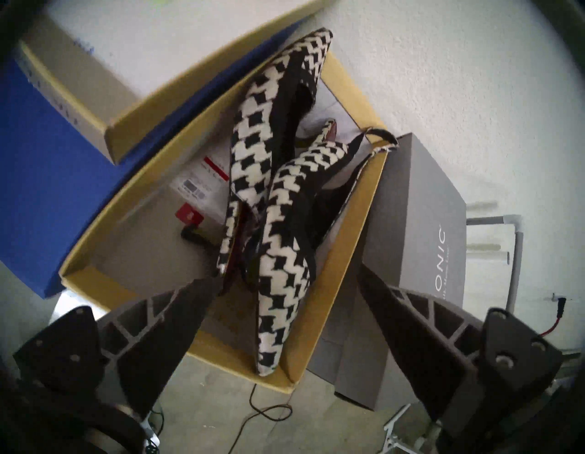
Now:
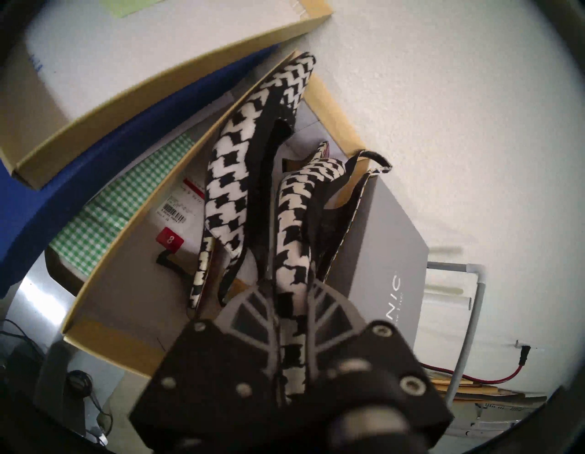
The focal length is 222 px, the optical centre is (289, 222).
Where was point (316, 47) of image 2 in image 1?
[330, 25]
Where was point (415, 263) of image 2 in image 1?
[455, 220]
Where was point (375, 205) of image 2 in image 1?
[413, 166]
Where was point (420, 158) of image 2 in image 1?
[447, 116]
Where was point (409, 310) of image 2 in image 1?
[456, 265]
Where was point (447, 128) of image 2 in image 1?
[467, 84]
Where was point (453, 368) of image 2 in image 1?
hidden
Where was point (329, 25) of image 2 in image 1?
[340, 3]
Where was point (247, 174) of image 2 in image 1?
moved
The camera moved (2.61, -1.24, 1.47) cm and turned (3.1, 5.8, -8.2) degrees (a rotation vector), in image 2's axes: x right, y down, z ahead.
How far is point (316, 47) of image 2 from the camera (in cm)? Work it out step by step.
In image 1: (330, 25)
Lens distortion: too large to triangulate
Depth by eye ≈ 23.8 cm
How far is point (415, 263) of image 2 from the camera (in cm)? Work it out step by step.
In image 1: (455, 220)
Lens distortion: too large to triangulate
Depth by eye ≈ 29.4 cm
